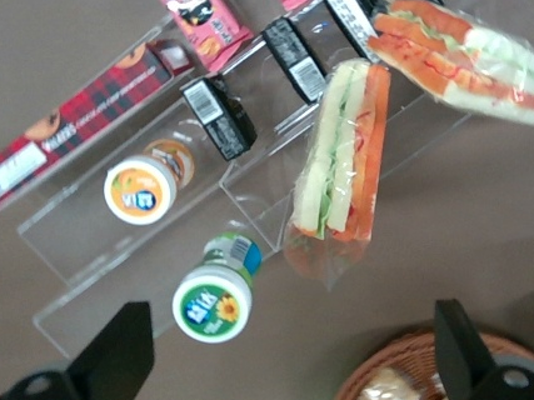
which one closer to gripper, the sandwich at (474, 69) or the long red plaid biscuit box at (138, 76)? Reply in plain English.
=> Between the sandwich at (474, 69) and the long red plaid biscuit box, the closer to the fingers is the sandwich.
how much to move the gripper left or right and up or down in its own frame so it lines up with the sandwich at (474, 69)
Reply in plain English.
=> Aligning the claw with the sandwich at (474, 69) in the end effector's frame takes 9.6 cm right and 7.8 cm up.
